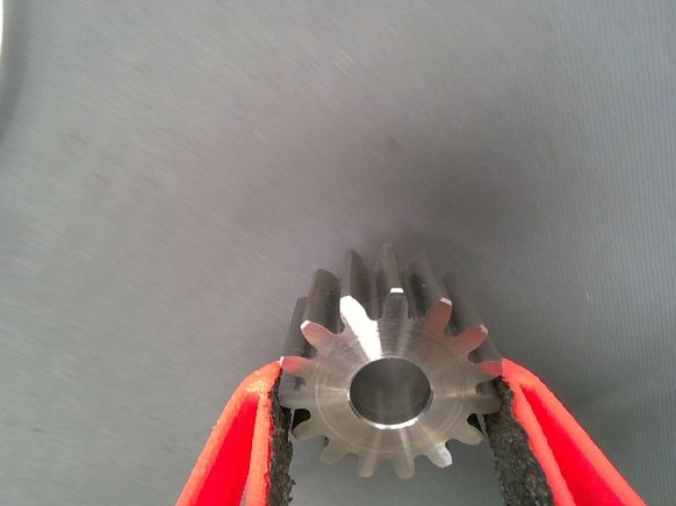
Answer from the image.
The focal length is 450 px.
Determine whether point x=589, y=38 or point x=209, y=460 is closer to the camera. point x=209, y=460
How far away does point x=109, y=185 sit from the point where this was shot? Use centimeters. 12.9 cm
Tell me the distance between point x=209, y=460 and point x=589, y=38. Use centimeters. 12.7 cm
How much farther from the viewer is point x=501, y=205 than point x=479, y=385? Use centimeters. 4.0 cm
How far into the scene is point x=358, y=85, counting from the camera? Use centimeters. 11.7 cm
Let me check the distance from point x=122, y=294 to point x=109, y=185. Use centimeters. 3.3 cm
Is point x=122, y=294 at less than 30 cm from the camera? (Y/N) Y
